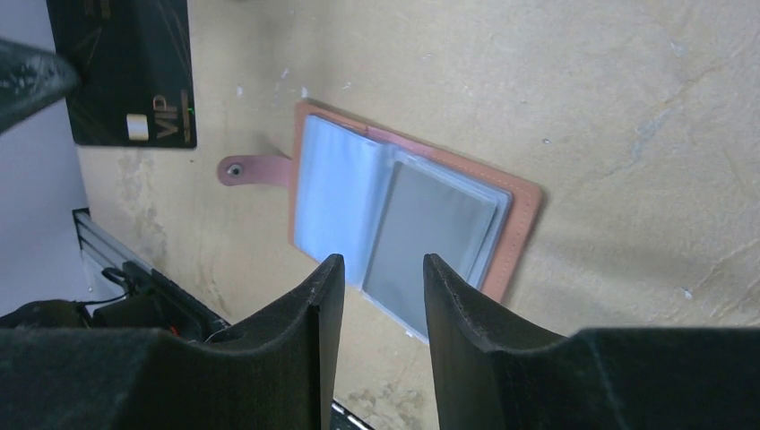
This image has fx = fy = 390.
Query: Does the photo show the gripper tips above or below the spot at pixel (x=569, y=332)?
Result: Above
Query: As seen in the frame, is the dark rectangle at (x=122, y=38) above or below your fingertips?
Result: Above
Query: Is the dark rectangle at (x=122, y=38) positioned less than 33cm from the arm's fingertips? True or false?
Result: True
